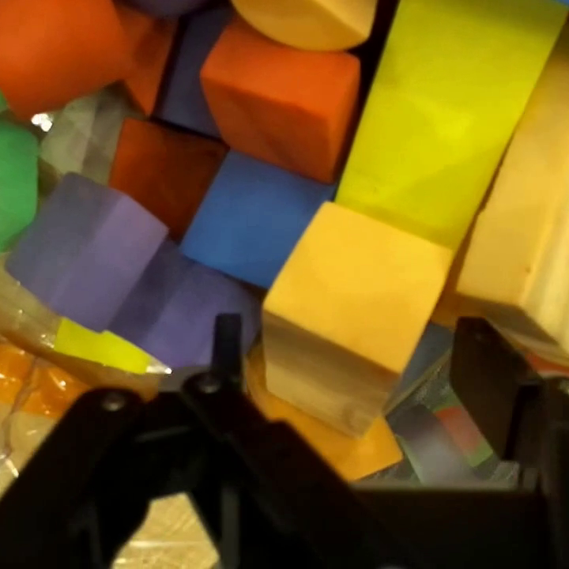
Which side of the purple block @ column 86, row 247, left or right as the camera sees it, would you poke so that it slides farther from the yellow block @ column 469, row 46?
Answer:
right
Splitting the image down the middle and listing items per half, on which half's list, right or left, does the yellow block @ column 469, row 46 not appear?
Answer:
left
An arrow drawn on the photo from the purple block @ column 86, row 247 to the yellow-orange block @ column 350, row 301 points which way horizontally, right or left?
Answer:
right
If you convert top-origin pixel y to y-up coordinates using y' = height - y, which has the larger y', the yellow block @ column 469, row 46 or the purple block @ column 86, row 247?
Answer:
the yellow block
If the photo were a map with north at the top, would the yellow-orange block @ column 350, row 301 be north of the yellow block @ column 469, row 46?
Answer:
no
